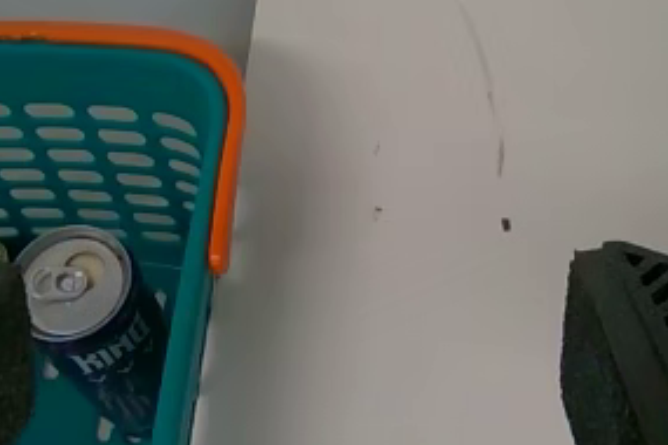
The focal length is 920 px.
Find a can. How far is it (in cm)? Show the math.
Position in the image: (94, 315)
Endpoints: (53, 359), (154, 300)
Size in pixels = sqrt((154 - 53)^2 + (359 - 300)^2) = 117 px
Real size ≈ 5.0 cm
Depth = focal length * real size / size in pixels = 920 * 5.0 / 117 = 39.3 cm
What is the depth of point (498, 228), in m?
0.410
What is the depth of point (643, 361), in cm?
9.6
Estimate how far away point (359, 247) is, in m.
0.408
